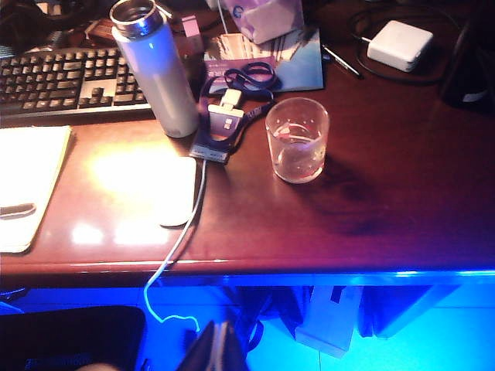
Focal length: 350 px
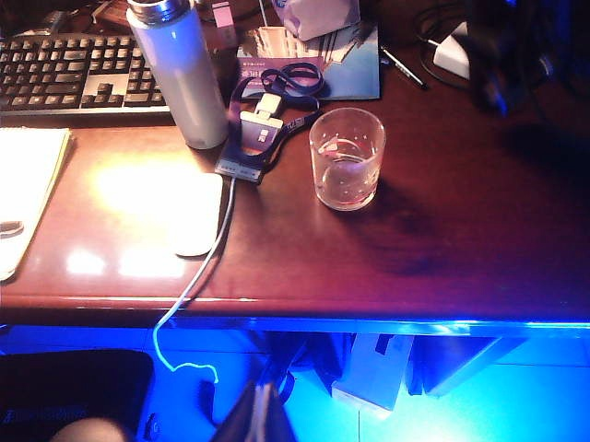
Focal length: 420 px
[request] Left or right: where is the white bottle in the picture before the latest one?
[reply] left
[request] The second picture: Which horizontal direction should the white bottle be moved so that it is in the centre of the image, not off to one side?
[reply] right
